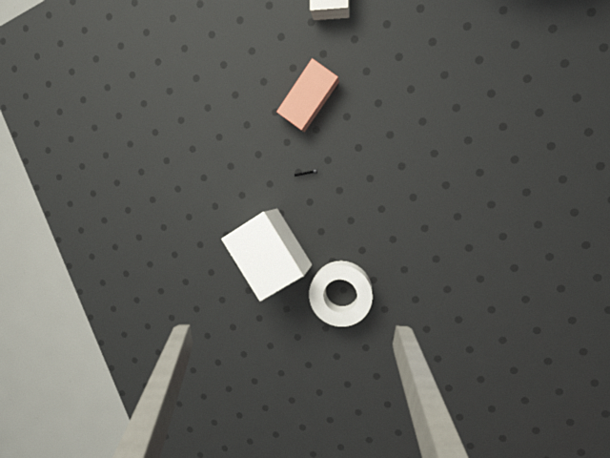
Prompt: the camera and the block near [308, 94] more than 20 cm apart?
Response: Yes.

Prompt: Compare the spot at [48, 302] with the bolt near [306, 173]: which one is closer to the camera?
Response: Closer: the bolt near [306, 173]

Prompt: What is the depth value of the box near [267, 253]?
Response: Maybe 33.9 cm.

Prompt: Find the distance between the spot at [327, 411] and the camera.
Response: Approximately 40.0 cm.

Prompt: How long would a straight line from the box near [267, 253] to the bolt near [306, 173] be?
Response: It comes to 8.9 cm.

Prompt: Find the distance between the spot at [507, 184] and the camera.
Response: About 34.8 cm from the camera.

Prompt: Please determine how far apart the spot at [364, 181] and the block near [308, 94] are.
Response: Close to 9.4 cm.

